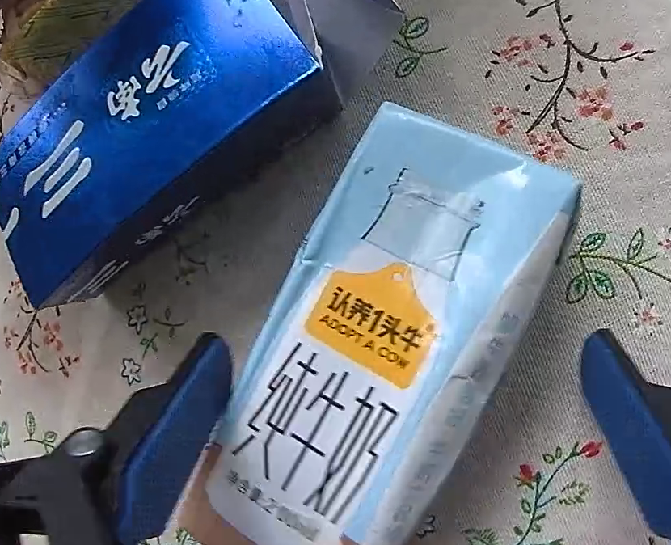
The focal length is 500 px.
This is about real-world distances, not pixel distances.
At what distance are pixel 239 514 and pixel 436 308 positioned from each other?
63 millimetres

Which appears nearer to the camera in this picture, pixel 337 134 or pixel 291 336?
pixel 291 336

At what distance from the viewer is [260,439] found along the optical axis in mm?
102

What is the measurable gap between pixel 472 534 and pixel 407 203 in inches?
3.70

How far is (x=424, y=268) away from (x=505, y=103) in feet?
0.216

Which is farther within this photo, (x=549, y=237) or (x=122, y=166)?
(x=122, y=166)

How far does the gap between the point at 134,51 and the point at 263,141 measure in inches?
1.74

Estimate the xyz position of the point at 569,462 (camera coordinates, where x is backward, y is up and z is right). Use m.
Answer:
(-0.117, -0.053, 0.060)

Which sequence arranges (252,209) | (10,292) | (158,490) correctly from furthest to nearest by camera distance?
(10,292) → (252,209) → (158,490)

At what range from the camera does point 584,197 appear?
12.2 centimetres

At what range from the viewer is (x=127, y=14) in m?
0.118

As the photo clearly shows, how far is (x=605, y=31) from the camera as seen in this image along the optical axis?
12.2 centimetres

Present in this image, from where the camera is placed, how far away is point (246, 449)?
103 millimetres

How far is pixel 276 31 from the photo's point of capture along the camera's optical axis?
4.20 inches

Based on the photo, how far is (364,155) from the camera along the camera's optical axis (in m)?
0.105

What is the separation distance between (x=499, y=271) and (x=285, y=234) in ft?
0.236

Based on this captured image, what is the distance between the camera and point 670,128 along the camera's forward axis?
11.5cm

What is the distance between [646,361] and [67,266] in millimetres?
154

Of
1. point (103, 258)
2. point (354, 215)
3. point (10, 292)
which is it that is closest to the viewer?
point (354, 215)

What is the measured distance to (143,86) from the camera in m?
0.115

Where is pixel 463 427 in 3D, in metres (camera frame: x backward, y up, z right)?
(-0.093, -0.031, 0.024)

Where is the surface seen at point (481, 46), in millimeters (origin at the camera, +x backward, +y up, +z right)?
(-133, 67, 43)

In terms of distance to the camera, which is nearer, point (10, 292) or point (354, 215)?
point (354, 215)
